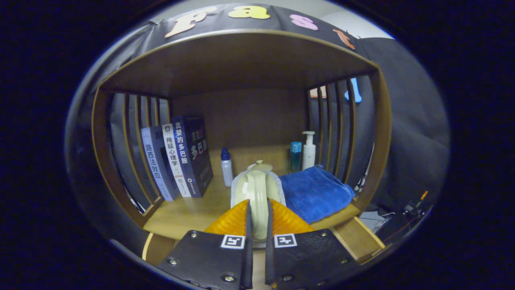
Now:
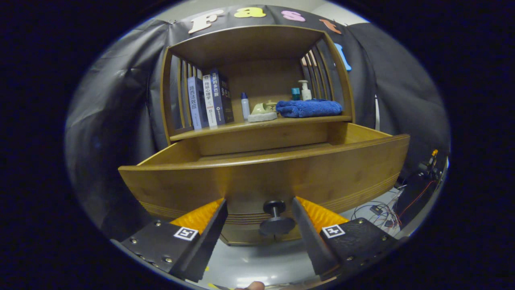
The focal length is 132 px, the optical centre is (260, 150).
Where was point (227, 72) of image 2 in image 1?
[203, 107]
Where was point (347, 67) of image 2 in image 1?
[357, 99]
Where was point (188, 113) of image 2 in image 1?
[151, 181]
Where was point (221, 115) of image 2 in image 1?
[194, 188]
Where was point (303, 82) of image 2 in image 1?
[308, 134]
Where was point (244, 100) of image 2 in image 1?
[225, 163]
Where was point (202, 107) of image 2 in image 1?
[168, 174]
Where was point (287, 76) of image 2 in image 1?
[286, 118]
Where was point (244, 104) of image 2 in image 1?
[225, 169]
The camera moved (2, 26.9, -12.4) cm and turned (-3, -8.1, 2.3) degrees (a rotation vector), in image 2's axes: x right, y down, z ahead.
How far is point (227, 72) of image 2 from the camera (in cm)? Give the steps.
In image 1: (203, 107)
Lens distortion: too large to triangulate
Estimated depth: about 55.4 cm
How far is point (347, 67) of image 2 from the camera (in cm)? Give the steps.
In image 1: (357, 99)
Lens distortion: too large to triangulate
Estimated depth: about 56.2 cm
